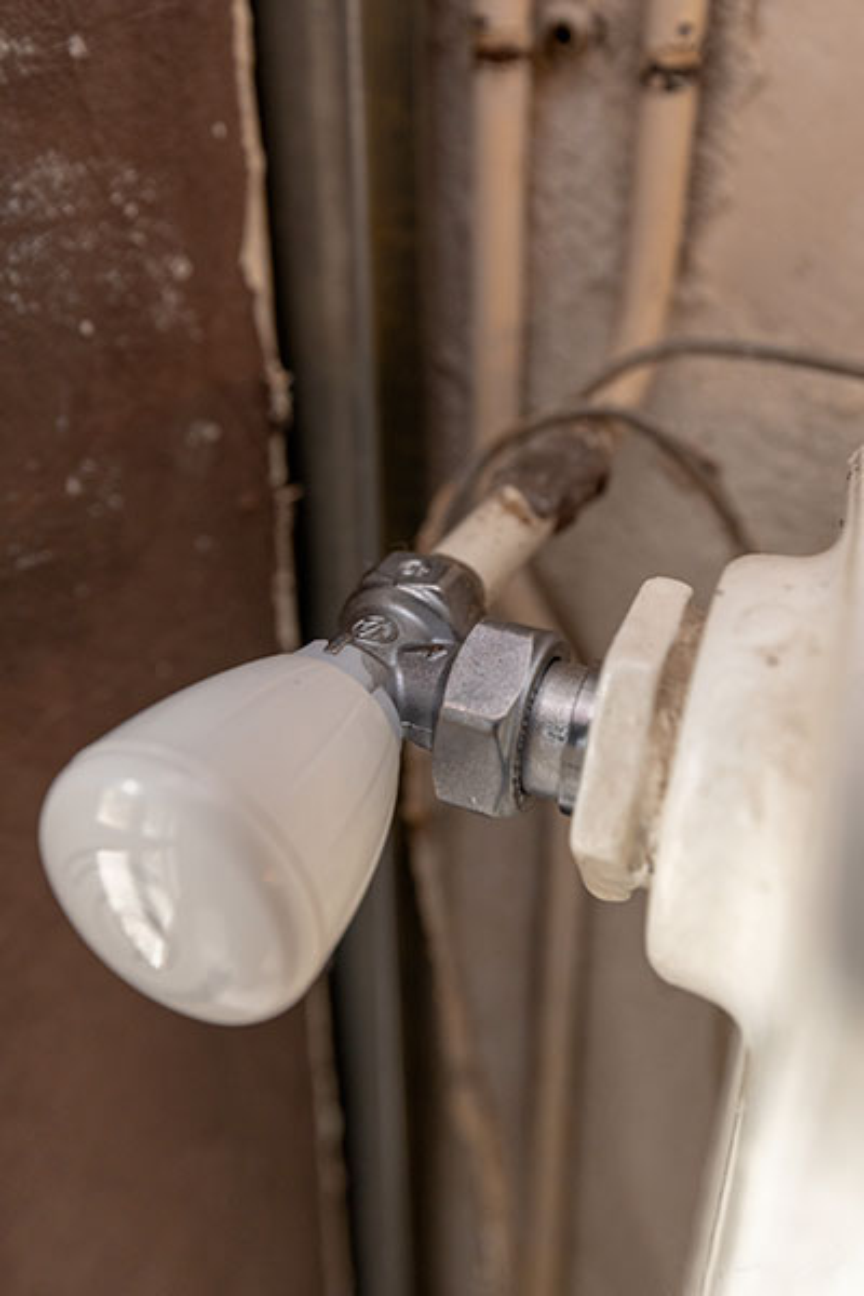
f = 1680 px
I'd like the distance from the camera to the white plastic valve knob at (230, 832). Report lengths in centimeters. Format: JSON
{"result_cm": 27.8}
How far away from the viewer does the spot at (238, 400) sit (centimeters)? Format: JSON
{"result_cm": 44.8}
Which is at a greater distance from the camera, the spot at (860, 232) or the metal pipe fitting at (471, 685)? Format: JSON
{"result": "spot at (860, 232)"}
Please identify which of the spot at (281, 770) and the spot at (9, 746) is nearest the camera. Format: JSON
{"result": "spot at (281, 770)"}
